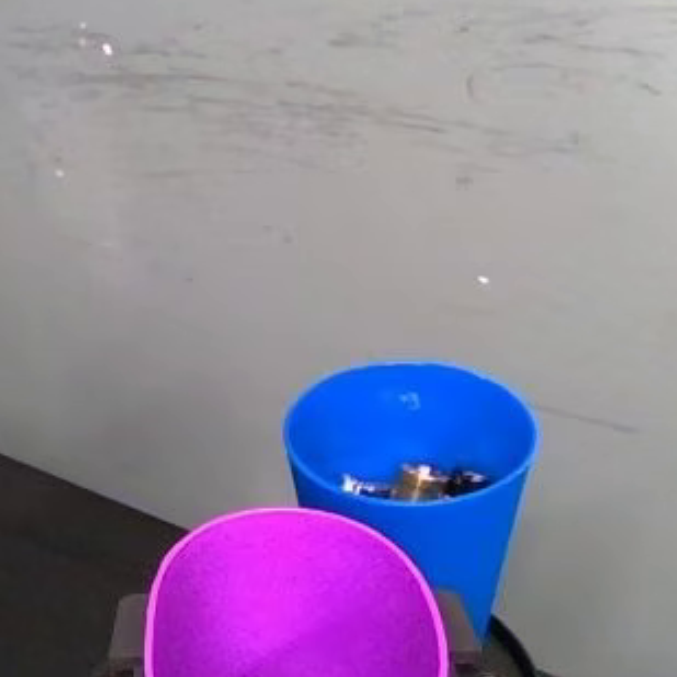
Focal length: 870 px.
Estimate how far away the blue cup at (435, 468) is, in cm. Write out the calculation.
True span ≈ 6.2 cm
Edge pixels: (319, 384), (512, 525)
Span in pixels = sqrt((512 - 319)^2 + (525 - 384)^2) = 239 px
Distance = focal length * true span / span in pixels = 870 * 6.2 / 239 = 22.6 cm
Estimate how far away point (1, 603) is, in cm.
41.7
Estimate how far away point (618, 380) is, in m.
0.558
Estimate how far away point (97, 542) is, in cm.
45.0
